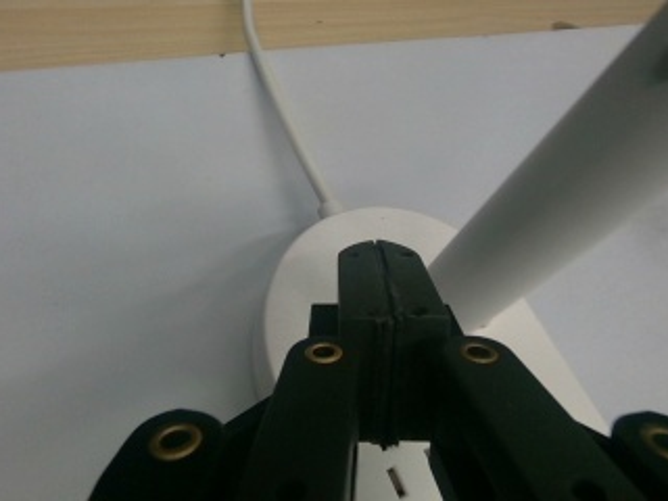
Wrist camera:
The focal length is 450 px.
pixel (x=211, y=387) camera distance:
15 cm.
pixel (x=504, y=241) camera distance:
9 cm.
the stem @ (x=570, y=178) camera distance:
8 cm.
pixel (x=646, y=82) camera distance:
6 cm.
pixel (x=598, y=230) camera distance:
9 cm.
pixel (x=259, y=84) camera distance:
23 cm.
